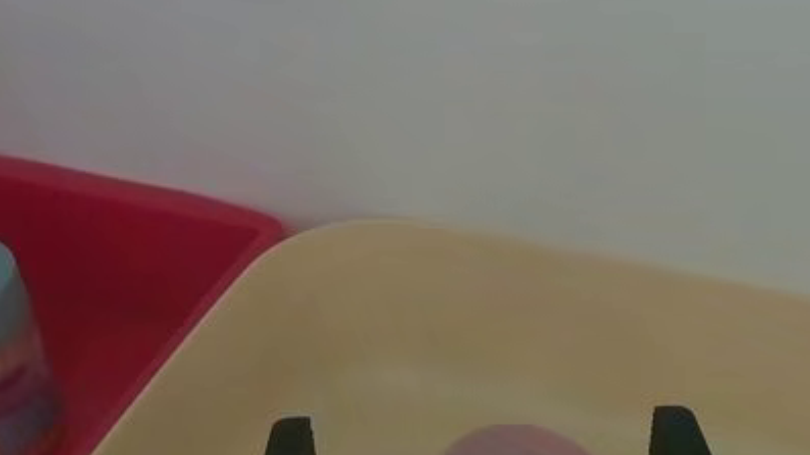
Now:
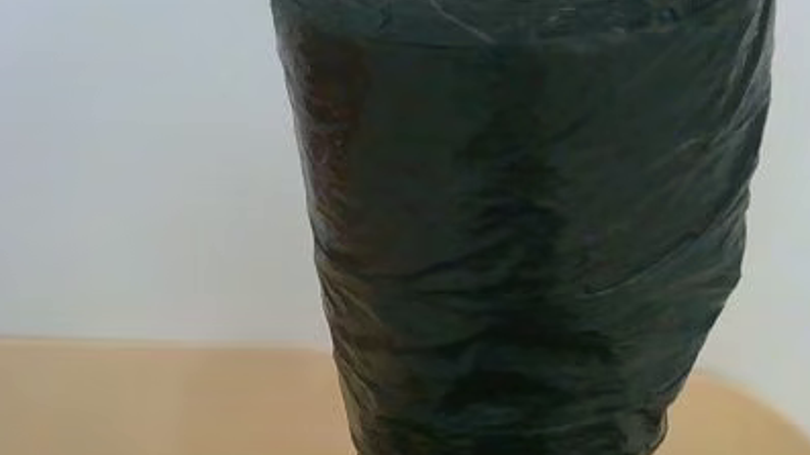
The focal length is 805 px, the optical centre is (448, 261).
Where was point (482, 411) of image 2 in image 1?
moved
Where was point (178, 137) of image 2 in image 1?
[636, 39]
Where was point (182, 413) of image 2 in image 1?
[564, 325]
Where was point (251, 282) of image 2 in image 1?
[668, 198]
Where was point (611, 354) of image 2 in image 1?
out of view
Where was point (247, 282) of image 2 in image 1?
[664, 198]
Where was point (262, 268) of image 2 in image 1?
[683, 184]
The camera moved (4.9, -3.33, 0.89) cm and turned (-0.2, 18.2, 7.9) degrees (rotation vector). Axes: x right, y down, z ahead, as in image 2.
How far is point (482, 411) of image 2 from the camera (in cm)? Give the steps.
Same point in image 1: it moved, so can't triangulate
Estimated depth ≈ 9.0 cm
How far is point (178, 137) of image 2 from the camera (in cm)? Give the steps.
Same point in image 1: (636, 39)
Lens distortion: small
Without the rotation = (636, 39) rotated by (0.2, -18.2, -7.9) degrees = (346, 34)
Disparity in x = 346 - 178 = 168 px
Pixels from centre = 346 - 448 = -102 px
Depth = (focal length × move right - pixels from centre × move ahead) / disparity = (805 × 4.9 - (-102) × 0.89) / 168 = (3944.5 - (-90.78)) / 168 = 4035.28 / 168 = 24.0 cm
